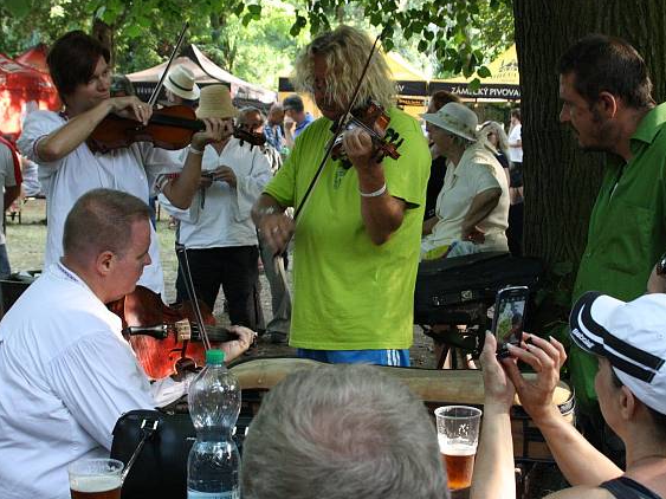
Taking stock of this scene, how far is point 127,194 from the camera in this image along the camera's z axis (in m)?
2.68

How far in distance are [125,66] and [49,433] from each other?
1111 inches

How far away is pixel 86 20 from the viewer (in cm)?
2454

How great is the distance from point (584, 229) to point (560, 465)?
2.57m

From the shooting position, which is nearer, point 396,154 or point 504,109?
point 396,154

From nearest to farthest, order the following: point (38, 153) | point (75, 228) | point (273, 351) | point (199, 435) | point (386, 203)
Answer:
point (199, 435), point (75, 228), point (386, 203), point (38, 153), point (273, 351)

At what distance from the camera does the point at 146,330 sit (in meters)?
3.57

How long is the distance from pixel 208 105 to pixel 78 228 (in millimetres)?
3727

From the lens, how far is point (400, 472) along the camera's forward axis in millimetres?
1177

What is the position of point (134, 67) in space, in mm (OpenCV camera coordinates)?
(-6288, -5753, 29678)

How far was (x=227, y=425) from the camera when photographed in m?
2.17

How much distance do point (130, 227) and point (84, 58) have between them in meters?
1.41

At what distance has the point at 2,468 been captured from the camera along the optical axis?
239 centimetres

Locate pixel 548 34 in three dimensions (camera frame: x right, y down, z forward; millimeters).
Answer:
(1030, -1027, 4400)

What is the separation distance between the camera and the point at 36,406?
234 cm

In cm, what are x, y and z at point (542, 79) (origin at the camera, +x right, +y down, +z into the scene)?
(102, -83, 449)

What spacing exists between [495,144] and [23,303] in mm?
6102

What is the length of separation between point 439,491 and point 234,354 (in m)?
2.08

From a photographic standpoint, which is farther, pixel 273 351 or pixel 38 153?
pixel 273 351

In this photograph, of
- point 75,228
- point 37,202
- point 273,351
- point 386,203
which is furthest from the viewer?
point 37,202

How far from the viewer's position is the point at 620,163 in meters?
3.04

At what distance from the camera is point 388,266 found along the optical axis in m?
3.26

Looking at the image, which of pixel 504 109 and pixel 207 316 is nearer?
pixel 207 316
